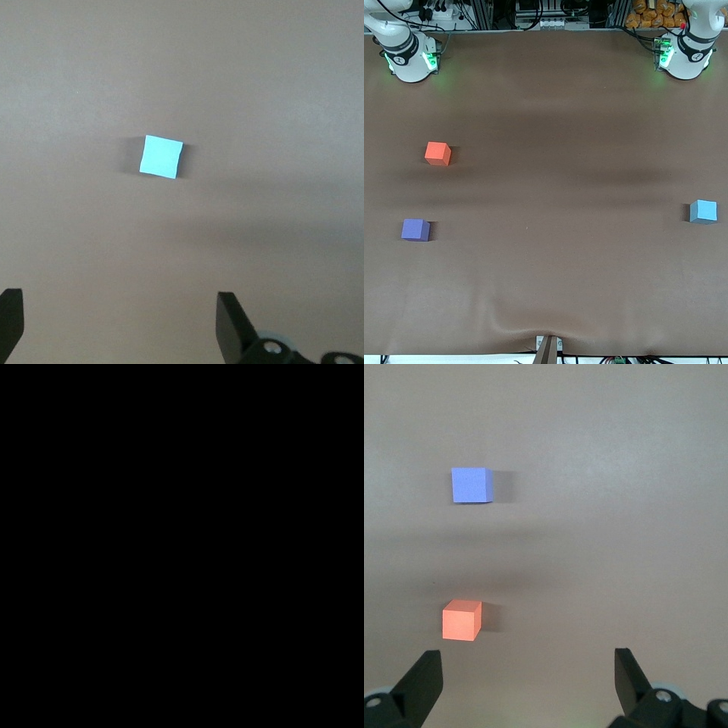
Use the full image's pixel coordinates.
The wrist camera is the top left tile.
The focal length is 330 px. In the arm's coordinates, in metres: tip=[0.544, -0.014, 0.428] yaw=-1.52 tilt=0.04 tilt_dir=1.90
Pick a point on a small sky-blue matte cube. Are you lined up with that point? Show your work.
Small sky-blue matte cube: at (161, 157)
Where the gripper would land: (145, 196)
Error right in the image ≈ 0.029 m
Error up in the image ≈ 0.071 m
Image right, in the arm's axes = (cos(yaw), sin(yaw)) = (cos(-1.52), sin(-1.52)) = (0.051, -0.999)
Image up, in the arm's axes = (-sin(yaw), cos(yaw)) = (0.999, 0.051)
Move = error right × image right + error up × image up = 0.029 × (0.051, -0.999) + 0.071 × (0.999, 0.051) = (0.072, -0.025) m
Goal = tip + move = (0.544, -0.014) + (0.072, -0.025) = (0.616, -0.039) m
Distance to move = √(0.072² + (-0.025)²) = 0.076 m
Lined up (within 0.02 m)? 0.076 ≥ 0.02, so no
